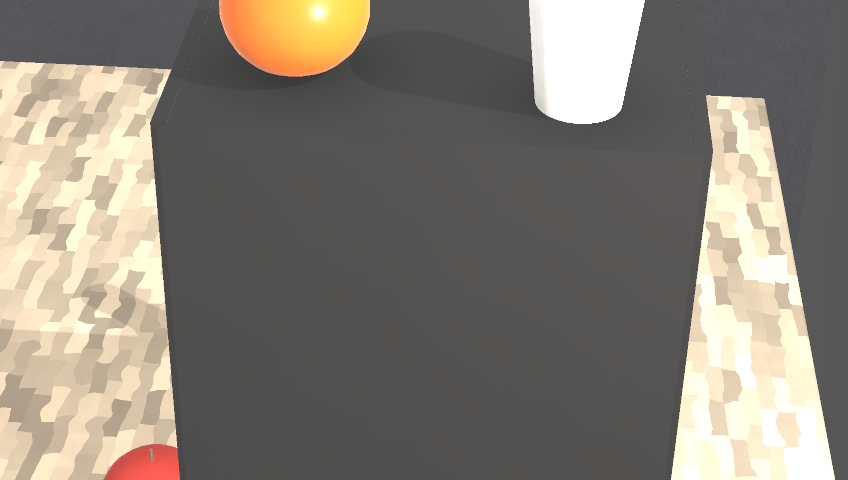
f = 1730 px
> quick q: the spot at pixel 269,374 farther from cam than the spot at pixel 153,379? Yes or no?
no
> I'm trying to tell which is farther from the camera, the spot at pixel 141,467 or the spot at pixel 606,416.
the spot at pixel 141,467
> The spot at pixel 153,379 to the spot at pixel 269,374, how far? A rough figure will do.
approximately 52 cm
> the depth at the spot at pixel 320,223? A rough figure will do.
approximately 91 cm
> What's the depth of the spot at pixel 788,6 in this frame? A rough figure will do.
approximately 416 cm
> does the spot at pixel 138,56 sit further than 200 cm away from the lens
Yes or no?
yes
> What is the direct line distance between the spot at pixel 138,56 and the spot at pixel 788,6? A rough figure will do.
approximately 155 cm
